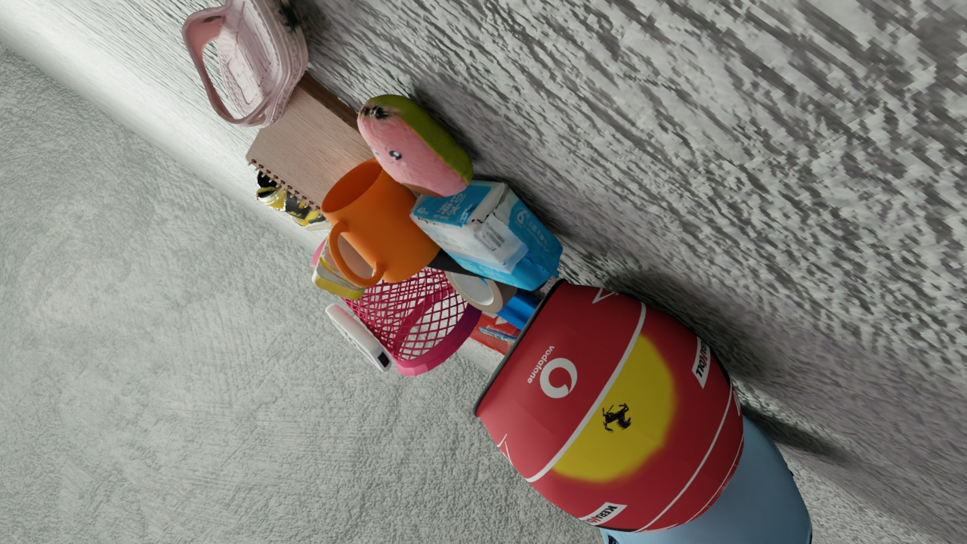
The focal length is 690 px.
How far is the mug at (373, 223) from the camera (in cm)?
66.1
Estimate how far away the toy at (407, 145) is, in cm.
54.9
